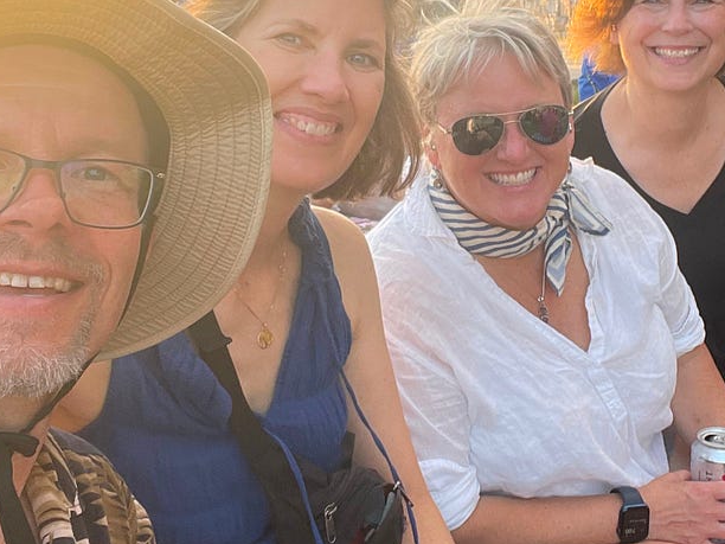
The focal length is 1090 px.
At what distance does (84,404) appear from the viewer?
1877 mm

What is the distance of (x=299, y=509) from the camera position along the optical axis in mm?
1964

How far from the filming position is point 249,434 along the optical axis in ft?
6.50

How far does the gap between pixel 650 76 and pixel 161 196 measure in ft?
6.92

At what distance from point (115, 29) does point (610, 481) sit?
5.39 ft

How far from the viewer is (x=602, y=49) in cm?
361

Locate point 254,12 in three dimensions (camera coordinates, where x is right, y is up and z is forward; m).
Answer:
(-0.23, 0.55, 2.29)

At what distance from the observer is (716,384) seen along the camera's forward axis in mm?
2895

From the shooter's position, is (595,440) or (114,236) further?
(595,440)

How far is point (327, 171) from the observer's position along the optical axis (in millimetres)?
2264

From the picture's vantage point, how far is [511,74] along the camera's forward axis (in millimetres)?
2508

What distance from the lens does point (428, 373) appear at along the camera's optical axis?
2441mm

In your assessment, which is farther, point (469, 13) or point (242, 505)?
point (469, 13)

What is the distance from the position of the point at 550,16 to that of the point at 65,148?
60.1ft

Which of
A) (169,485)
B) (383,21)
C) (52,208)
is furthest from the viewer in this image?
(383,21)

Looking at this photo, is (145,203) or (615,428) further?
(615,428)

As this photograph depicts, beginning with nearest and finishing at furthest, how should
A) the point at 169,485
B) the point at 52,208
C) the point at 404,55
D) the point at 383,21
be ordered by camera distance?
the point at 52,208 → the point at 169,485 → the point at 383,21 → the point at 404,55

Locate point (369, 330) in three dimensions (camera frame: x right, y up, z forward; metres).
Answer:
(0.02, -0.12, 2.27)

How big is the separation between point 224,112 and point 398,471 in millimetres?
878

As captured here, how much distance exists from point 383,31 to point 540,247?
669mm

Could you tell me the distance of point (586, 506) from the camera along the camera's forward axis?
2.48 metres

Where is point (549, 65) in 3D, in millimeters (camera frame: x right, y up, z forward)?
(444, 491, 2542)

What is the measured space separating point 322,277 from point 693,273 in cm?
145
